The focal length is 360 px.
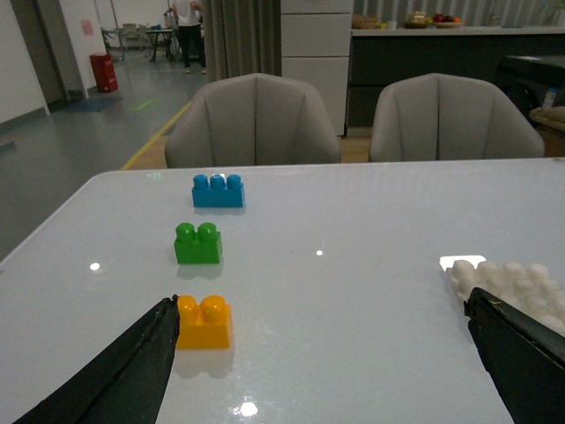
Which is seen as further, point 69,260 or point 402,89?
point 402,89

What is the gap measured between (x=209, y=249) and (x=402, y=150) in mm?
740

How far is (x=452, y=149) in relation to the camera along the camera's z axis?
1057 millimetres

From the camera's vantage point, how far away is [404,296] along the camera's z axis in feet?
1.534

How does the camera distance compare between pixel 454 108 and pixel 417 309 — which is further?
pixel 454 108

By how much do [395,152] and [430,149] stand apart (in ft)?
0.420

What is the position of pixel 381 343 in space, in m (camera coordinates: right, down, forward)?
(0.114, 0.150, 0.404)

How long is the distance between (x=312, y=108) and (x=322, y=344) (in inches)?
28.58

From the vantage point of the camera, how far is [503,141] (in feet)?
3.304

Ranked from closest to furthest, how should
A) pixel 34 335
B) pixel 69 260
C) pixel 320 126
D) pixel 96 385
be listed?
pixel 96 385, pixel 34 335, pixel 69 260, pixel 320 126

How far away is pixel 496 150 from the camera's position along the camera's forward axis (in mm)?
1021

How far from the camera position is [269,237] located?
1.956 ft

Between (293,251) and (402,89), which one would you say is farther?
(402,89)

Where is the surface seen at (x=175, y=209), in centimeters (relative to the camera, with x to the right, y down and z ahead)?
(-20.7, -0.4, 68.7)

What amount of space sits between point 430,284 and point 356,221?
188 mm

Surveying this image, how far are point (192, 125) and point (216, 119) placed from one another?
72mm

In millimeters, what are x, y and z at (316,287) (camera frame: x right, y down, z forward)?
(47, 104, 488)

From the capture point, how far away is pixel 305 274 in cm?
51.3

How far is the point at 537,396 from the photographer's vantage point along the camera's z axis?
76 millimetres

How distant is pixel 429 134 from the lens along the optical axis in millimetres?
1052

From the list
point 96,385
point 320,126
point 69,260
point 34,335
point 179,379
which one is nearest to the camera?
point 96,385

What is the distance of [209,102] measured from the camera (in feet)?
3.177

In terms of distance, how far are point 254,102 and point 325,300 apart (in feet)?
2.268
